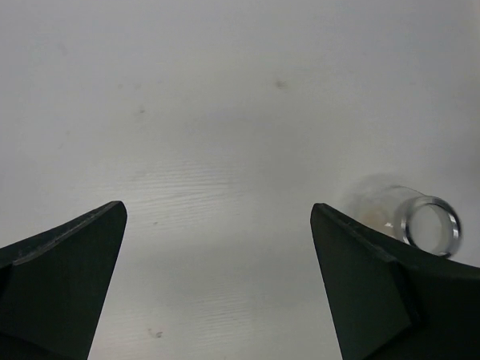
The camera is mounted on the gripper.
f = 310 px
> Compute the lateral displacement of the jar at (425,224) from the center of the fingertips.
right by 0.204 m
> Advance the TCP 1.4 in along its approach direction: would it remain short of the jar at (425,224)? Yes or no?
yes
